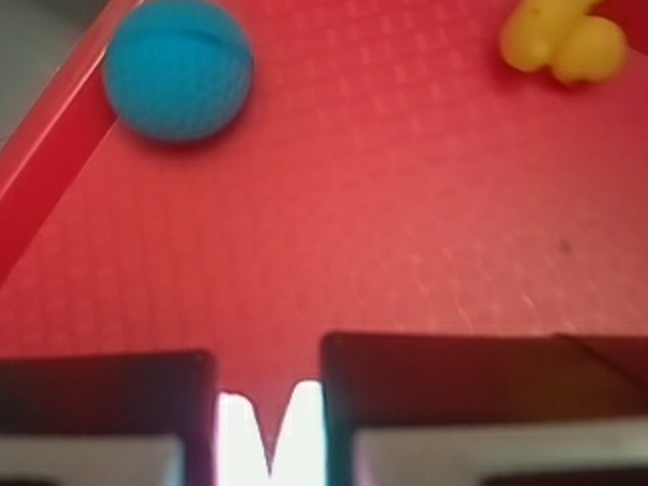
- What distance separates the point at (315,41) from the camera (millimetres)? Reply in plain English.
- The point at (315,41) has a depth from the camera of 197 mm.
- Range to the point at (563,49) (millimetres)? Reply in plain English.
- In this image, the depth of the point at (563,49) is roughly 171 mm.
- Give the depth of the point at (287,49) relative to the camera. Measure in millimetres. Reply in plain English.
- The point at (287,49) lies at roughly 197 mm from the camera.
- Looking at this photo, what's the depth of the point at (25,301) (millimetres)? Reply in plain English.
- The camera sees the point at (25,301) at a depth of 190 mm.
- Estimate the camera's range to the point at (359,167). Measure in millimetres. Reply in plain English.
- The point at (359,167) appears at a camera distance of 189 mm.
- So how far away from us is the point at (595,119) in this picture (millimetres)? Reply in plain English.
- The camera sees the point at (595,119) at a depth of 186 mm.
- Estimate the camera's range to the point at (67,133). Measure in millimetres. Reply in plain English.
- The camera is separated from the point at (67,133) by 189 mm.
